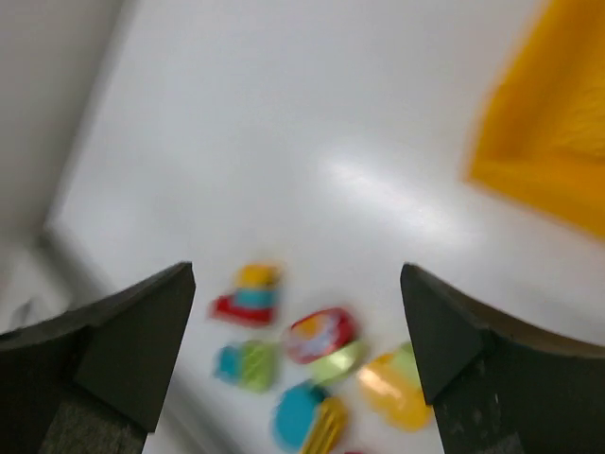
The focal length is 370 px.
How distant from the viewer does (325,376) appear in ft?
1.080

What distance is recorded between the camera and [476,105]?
312 mm

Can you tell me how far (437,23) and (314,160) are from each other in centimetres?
17.1

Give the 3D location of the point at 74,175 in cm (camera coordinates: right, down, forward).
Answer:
(-42.0, -8.7, 65.1)

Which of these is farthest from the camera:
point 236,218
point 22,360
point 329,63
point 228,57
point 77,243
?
point 77,243

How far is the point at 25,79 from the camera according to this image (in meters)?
0.567

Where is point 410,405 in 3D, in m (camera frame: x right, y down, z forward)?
(0.078, 0.142, 0.288)

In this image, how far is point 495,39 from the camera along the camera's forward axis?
1.014ft

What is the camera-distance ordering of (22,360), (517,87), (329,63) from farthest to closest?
1. (329,63)
2. (517,87)
3. (22,360)

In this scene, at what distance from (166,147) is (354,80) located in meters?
0.289

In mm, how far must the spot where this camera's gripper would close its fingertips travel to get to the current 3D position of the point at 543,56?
208

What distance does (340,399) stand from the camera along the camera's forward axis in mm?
348

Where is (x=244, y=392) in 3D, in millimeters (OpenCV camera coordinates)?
(-74, 189, 413)

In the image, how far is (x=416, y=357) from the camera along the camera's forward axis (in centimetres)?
12.9

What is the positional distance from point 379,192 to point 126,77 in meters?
0.481

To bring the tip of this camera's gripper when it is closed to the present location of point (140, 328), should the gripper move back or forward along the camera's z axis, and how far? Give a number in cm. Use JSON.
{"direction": "back", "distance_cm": 4.5}

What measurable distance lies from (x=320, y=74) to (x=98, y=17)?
439 mm

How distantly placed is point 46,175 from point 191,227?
0.374 meters

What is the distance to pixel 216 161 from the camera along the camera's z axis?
466mm

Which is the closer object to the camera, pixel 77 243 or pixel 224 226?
pixel 224 226

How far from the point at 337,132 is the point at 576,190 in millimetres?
214

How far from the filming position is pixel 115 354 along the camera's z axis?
9.1cm

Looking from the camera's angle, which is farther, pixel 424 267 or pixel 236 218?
pixel 236 218

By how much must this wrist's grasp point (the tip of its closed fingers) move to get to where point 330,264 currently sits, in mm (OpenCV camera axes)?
(25, 21, 221)

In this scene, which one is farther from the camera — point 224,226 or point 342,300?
point 224,226

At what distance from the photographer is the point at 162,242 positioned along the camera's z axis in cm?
50.7

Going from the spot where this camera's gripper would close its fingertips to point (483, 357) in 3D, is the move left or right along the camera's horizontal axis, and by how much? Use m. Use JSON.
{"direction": "right", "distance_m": 0.043}
